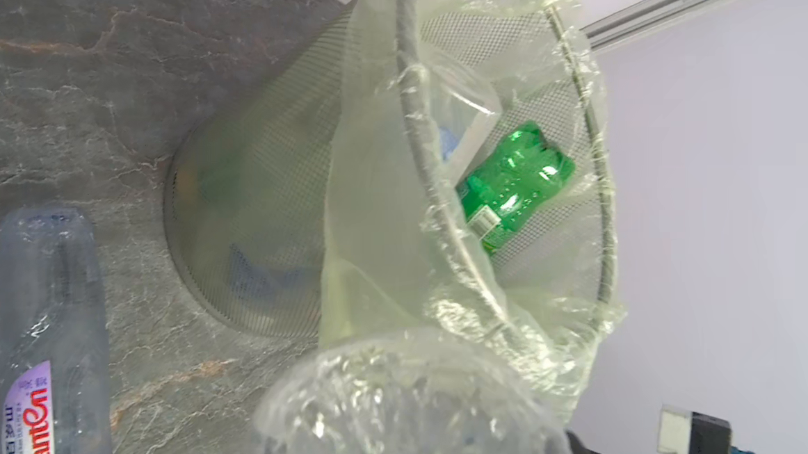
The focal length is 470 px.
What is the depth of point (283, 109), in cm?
30.3
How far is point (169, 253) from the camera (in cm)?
38.3
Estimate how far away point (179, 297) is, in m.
0.381
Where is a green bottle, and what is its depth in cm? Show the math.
Location: (512, 181)
Opposite edges: (485, 160), (536, 211)
Span in the image = sqrt((536 - 485)**2 + (211 - 160)**2) = 72 px
Actual span ~ 5.6 cm
Depth = focal length * actual span / span in the image = 470 * 5.6 / 72 = 36.6 cm
